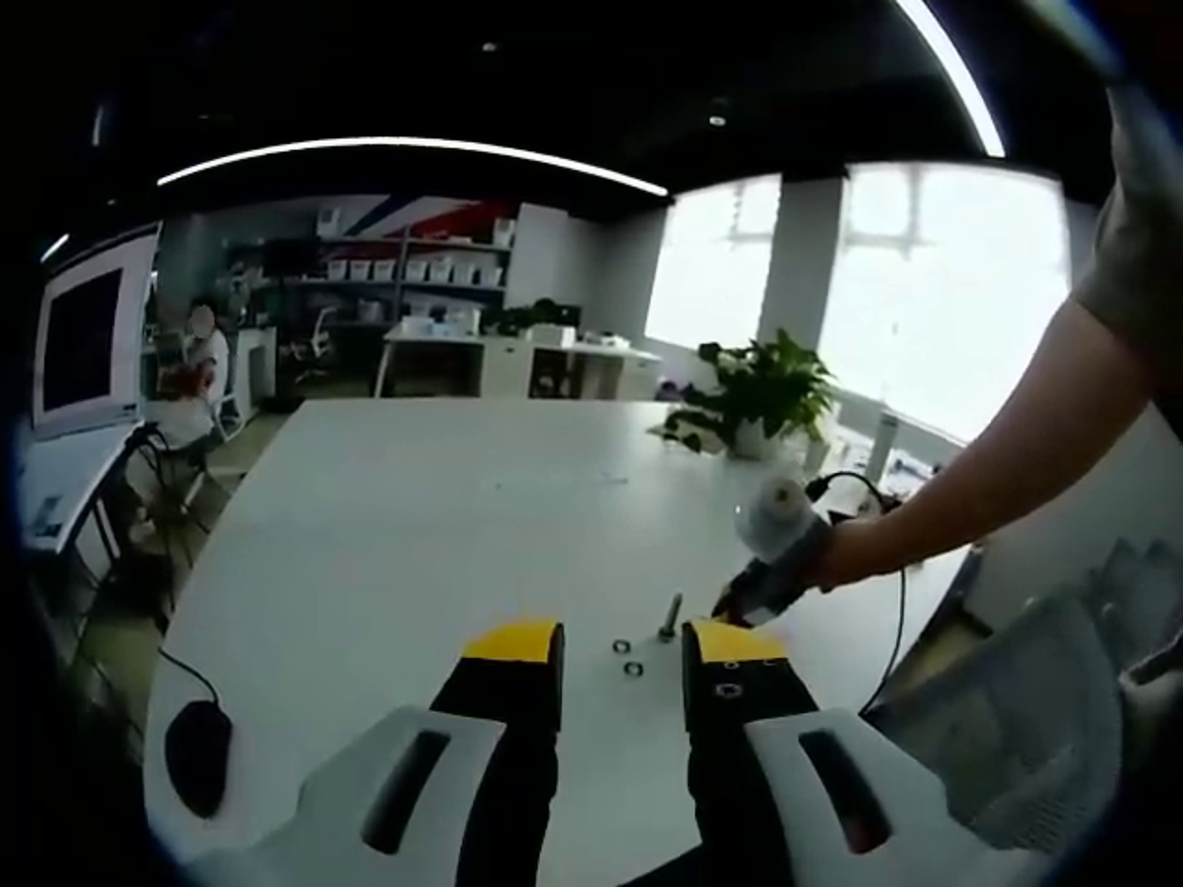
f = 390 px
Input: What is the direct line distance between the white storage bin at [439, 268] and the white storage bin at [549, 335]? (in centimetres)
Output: 265 cm.
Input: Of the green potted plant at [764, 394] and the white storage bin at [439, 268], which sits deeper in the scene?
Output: The white storage bin.
